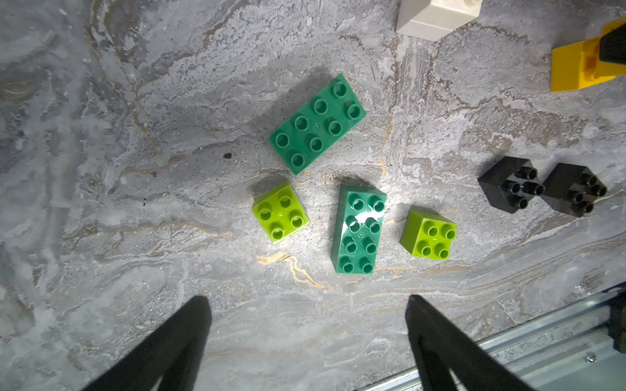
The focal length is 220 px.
[request] Is the 0.02 m opening of the gripper wide enough for the lime brick at [279, 212]?
[reply] no
[request] In image coordinates, must the lime brick at [279, 212] move up or down to reach the dark-green rectangular plastic brick at [333, 111]?
[reply] up
[request] With fingers that open to 0.01 m, is the dark-green rectangular plastic brick at [333, 111] narrow enough for the gripper to close around it?
[reply] no
